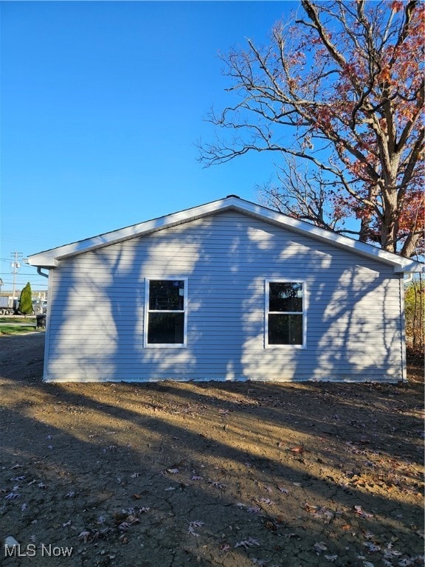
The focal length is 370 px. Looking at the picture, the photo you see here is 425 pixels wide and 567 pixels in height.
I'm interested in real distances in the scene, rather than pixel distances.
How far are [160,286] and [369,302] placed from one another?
4831 mm

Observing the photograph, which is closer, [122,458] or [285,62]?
[122,458]

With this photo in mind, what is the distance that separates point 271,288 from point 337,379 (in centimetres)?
257

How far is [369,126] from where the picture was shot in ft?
37.9

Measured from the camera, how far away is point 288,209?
17766 mm

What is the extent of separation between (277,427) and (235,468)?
1544 mm

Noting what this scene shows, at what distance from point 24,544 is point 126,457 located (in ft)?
5.31

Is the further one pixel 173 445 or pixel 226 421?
pixel 226 421

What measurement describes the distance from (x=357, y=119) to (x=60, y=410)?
10.9 meters

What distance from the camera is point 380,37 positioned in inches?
406

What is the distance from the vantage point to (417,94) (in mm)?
10273

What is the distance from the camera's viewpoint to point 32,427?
532 centimetres

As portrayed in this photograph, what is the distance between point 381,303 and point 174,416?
5.58 metres

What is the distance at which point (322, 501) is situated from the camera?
10.9 feet

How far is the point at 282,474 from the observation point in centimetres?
386

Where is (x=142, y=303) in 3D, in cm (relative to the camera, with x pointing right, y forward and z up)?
(-154, 820, -43)

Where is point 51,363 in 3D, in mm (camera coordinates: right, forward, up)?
(-3473, 7980, -1725)

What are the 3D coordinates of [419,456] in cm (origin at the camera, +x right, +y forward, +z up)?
(243, 434, -203)

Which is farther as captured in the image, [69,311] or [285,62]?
[285,62]

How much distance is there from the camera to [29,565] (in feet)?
8.17

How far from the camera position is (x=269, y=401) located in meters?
6.77

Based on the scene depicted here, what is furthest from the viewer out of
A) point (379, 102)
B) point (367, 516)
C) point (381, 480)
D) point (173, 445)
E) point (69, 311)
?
point (379, 102)

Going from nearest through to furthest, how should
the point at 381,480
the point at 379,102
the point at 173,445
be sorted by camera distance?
the point at 381,480 → the point at 173,445 → the point at 379,102
